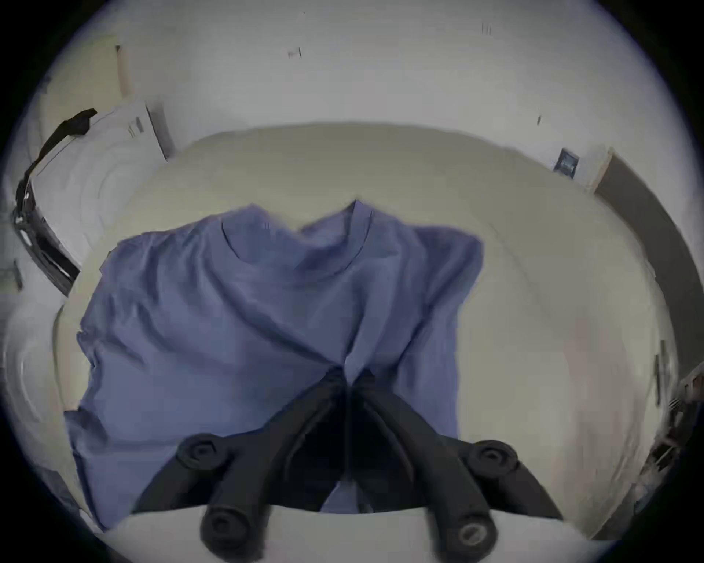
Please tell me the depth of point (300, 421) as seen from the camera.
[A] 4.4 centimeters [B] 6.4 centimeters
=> [B]
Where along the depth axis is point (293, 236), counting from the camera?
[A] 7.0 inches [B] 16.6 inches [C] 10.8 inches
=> [A]
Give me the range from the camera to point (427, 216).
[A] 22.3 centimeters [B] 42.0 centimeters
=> [A]
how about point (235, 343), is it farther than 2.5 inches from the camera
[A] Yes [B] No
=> [A]
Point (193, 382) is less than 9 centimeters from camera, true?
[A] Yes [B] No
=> [B]
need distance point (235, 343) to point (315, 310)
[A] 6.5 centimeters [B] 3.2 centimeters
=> [A]
